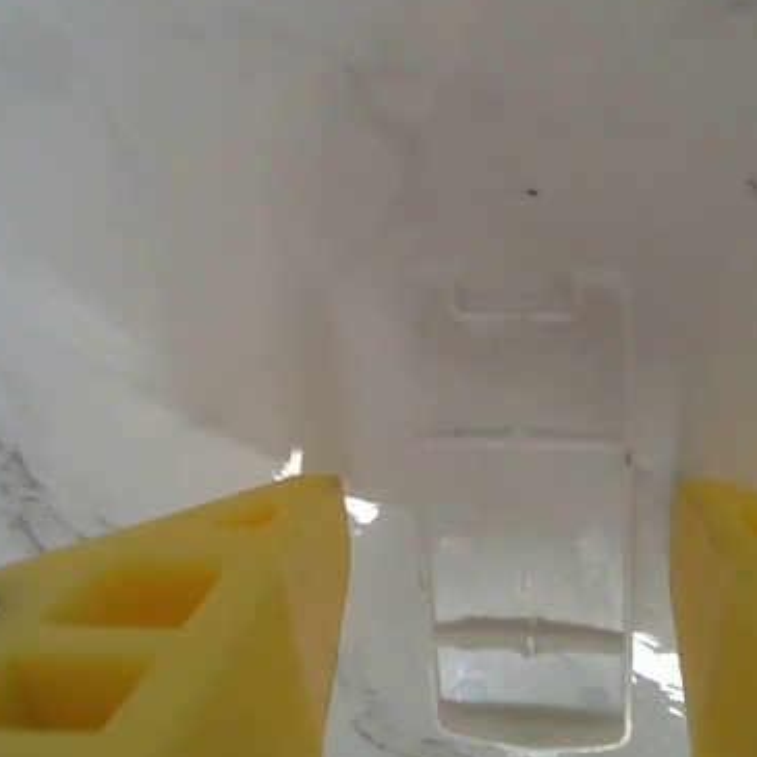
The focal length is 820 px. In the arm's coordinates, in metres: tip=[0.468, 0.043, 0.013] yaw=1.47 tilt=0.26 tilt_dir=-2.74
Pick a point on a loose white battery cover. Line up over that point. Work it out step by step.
Loose white battery cover: at (525, 521)
Where the gripper would land: (510, 516)
Offset right in the image ≈ 0.002 m
Offset up in the image ≈ -0.001 m
Image right, in the arm's axes = (cos(yaw), sin(yaw)) = (cos(1.47), sin(1.47)) = (0.101, 0.995)
Image up, in the arm's axes = (-sin(yaw), cos(yaw)) = (-0.995, 0.101)
Move = offset right · image right + offset up · image up = 0.002 · (0.101, 0.995) + (-0.001) · (-0.995, 0.101) = (0.001, 0.002) m
New position = tip + move = (0.468, 0.043) + (0.001, 0.002) = (0.469, 0.045) m
Length of the move = √(0.001² + 0.002²) = 0.002 m
Already lined up (within 0.02 m)? 0.002 < 0.02, so yes
